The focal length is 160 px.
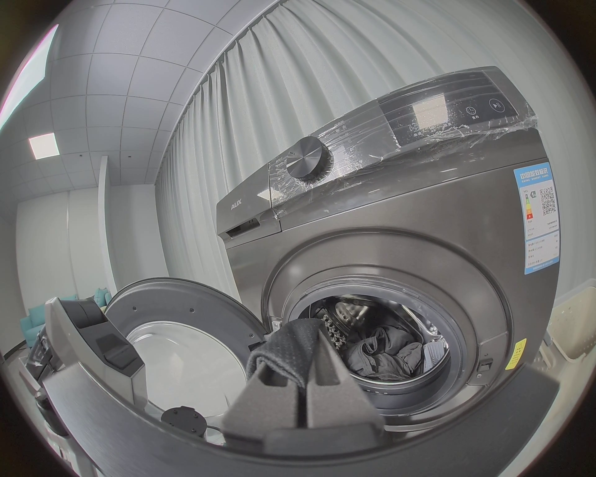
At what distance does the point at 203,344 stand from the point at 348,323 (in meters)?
0.47

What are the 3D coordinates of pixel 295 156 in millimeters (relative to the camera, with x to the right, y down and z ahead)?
(-5, -110, 205)

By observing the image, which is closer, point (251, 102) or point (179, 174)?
point (251, 102)

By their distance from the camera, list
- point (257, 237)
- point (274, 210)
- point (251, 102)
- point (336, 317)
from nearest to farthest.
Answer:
point (274, 210) → point (257, 237) → point (336, 317) → point (251, 102)

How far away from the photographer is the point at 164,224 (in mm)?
2730

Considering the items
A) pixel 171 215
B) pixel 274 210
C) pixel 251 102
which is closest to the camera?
pixel 274 210

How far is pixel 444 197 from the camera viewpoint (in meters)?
0.12

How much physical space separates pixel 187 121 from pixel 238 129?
4.847 ft

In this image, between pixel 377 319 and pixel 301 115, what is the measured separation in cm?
100.6

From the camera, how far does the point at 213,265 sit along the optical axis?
57.41 inches

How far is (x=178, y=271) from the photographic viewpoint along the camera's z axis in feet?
7.90

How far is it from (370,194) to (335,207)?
4.6 cm

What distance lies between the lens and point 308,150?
191 mm

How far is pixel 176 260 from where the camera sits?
238.3cm

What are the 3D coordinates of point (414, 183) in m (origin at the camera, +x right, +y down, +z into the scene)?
(0.118, -0.055, 0.139)

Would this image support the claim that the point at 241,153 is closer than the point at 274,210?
No

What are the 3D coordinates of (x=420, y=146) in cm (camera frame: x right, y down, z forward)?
(11.9, -9.0, 12.1)

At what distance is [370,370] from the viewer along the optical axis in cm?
31.0

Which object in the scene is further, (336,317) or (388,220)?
(336,317)

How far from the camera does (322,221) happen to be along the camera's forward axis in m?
0.21

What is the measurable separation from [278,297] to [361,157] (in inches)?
10.95

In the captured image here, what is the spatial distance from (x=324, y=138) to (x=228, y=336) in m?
0.38

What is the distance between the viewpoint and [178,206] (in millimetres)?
1957
